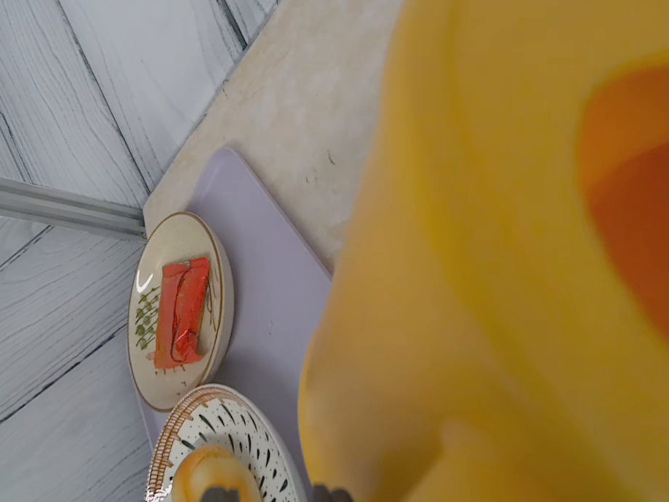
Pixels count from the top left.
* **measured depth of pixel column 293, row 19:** 40.5 centimetres
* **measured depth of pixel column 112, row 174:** 56.5 centimetres
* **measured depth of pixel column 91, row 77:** 46.6 centimetres
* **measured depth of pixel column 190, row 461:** 37.4 centimetres
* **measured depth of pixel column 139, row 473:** 47.9 centimetres
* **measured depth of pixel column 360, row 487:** 9.6 centimetres
